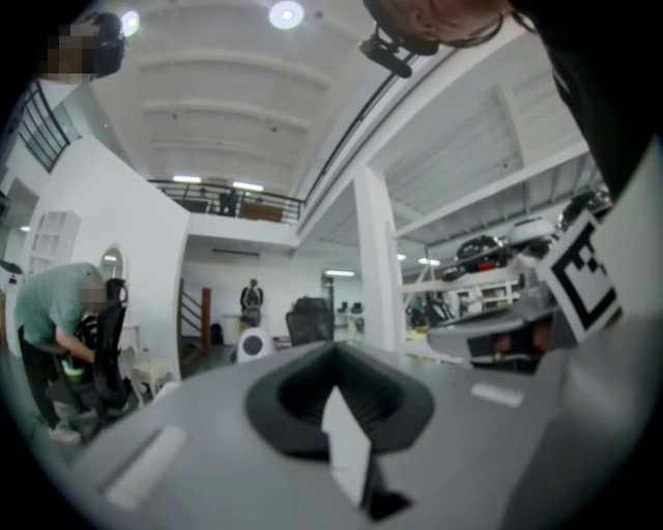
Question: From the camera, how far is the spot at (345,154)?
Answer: 1.55m.

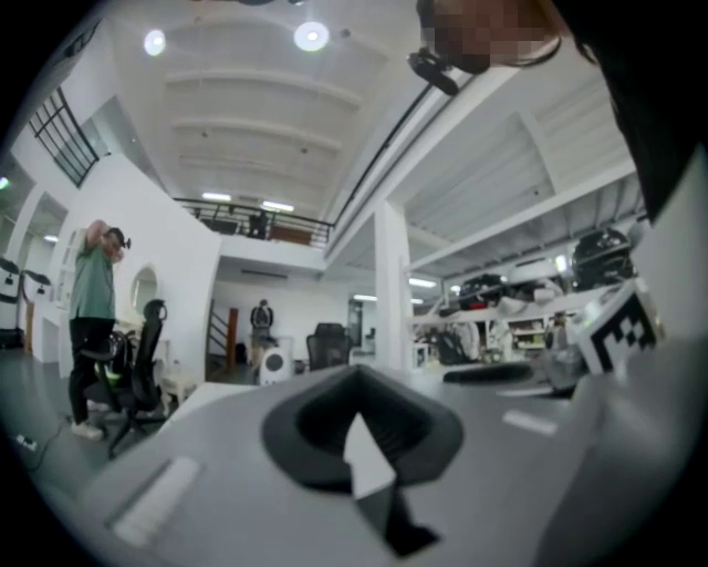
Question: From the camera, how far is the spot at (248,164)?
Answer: 4.28m.

